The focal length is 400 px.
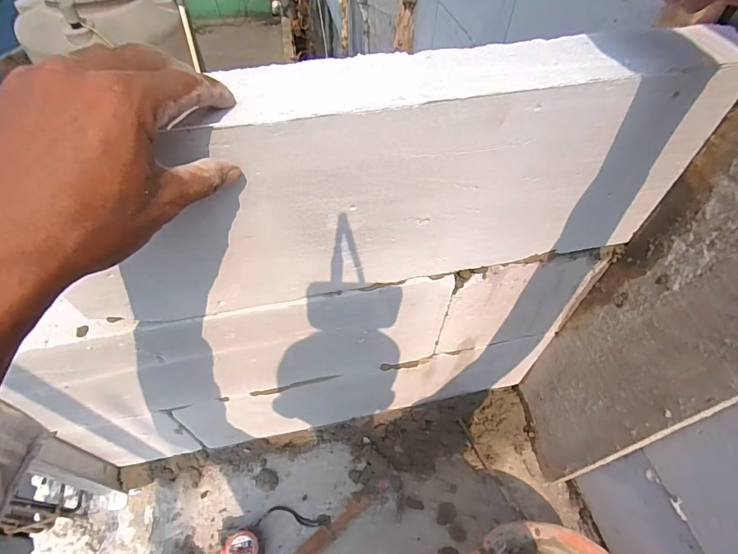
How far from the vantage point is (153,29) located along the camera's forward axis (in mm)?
1957

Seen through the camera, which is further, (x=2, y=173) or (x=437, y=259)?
(x=437, y=259)

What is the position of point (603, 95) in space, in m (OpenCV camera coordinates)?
(0.173, -0.133, 0.304)

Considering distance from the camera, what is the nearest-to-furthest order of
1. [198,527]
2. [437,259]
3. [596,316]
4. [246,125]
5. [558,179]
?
[246,125] < [558,179] < [437,259] < [596,316] < [198,527]

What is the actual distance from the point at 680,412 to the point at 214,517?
0.700m

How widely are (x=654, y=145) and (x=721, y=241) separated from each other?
10.9 centimetres

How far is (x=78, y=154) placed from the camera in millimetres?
172

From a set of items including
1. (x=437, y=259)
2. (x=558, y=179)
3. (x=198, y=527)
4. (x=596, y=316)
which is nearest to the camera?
(x=558, y=179)

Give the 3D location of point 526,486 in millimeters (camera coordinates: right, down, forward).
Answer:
(286, 381, 717)

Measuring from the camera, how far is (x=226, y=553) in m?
0.606

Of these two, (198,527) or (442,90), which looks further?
(198,527)

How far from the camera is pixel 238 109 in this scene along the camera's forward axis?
0.266 metres

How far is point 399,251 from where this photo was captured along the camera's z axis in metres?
0.393

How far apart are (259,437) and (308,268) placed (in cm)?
45.5

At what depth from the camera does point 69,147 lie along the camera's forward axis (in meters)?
0.171

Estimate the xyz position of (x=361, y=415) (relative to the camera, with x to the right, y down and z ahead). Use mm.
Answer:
(-15, 257, 728)

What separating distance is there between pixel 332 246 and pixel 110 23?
2219 mm

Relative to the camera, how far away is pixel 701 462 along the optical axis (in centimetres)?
43.8

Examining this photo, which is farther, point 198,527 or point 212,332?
point 198,527

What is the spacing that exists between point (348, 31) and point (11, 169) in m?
1.768

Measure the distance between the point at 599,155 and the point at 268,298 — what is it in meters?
0.332

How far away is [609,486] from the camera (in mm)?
596

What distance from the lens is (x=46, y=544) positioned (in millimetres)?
642
